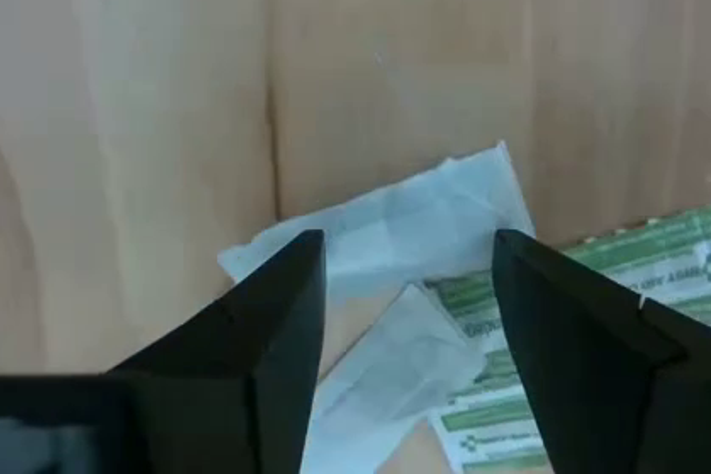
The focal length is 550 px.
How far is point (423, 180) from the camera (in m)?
0.107
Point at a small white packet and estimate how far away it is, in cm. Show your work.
Pixel: (409, 233)
Edge pixels: (360, 197), (391, 287)
Size in the image = √((391 - 360)² + (287 - 197)²) = 95 px
Actual size ≈ 2.0 cm
Depth = focal length × actual size / size in the image = 550 × 2.0 / 95 = 11.6 cm
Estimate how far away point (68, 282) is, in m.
0.126
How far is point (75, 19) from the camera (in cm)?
10.9
